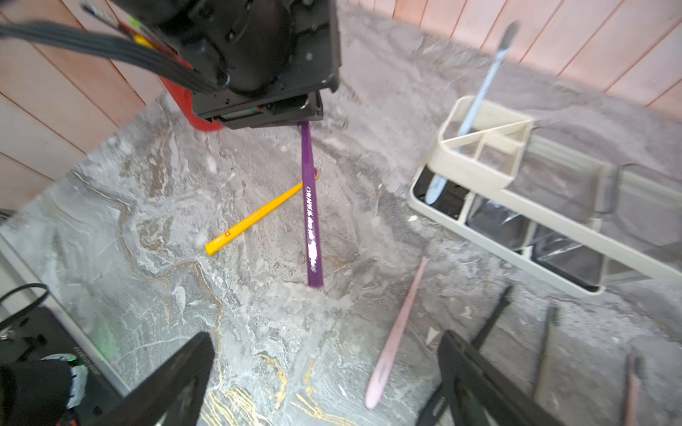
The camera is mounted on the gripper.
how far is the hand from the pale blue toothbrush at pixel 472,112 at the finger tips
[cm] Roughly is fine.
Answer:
26 centimetres
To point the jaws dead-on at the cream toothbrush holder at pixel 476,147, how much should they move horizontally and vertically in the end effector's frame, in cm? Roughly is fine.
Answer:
15 centimetres right and 3 centimetres up
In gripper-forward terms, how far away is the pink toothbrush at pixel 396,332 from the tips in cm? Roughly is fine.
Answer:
12 centimetres
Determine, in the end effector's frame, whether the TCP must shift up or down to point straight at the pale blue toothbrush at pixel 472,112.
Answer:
up
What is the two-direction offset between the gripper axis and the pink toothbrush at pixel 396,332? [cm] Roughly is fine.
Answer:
8 centimetres right and 14 centimetres down
